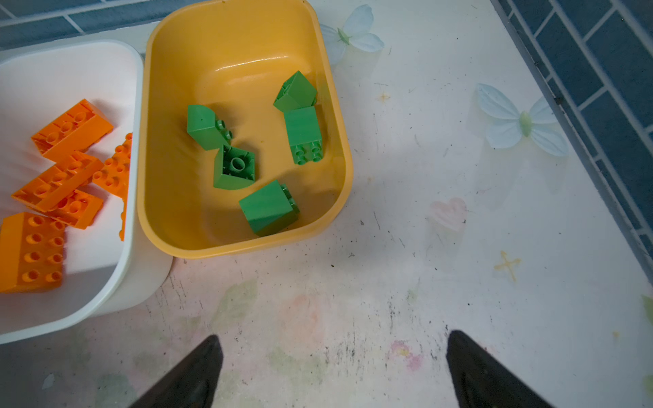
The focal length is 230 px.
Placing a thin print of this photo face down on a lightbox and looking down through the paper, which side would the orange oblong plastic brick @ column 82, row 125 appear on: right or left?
right
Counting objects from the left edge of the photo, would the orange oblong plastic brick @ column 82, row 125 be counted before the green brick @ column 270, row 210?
yes
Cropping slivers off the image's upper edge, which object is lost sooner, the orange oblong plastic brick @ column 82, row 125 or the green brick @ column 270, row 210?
the orange oblong plastic brick
